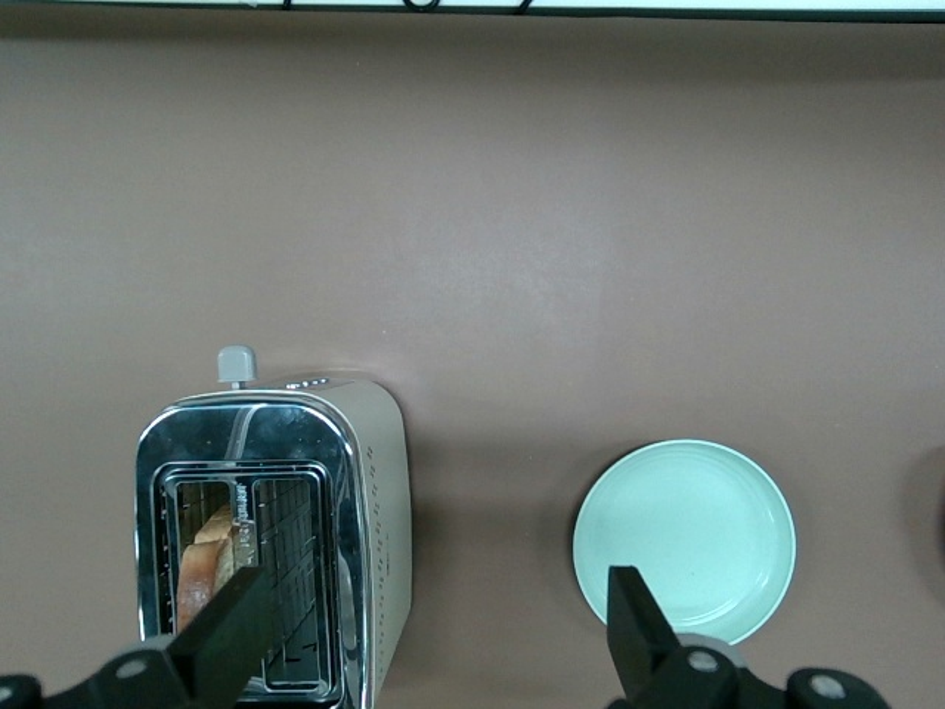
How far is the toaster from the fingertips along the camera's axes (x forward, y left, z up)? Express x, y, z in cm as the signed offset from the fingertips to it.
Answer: (19.8, 10.2, 0.1)
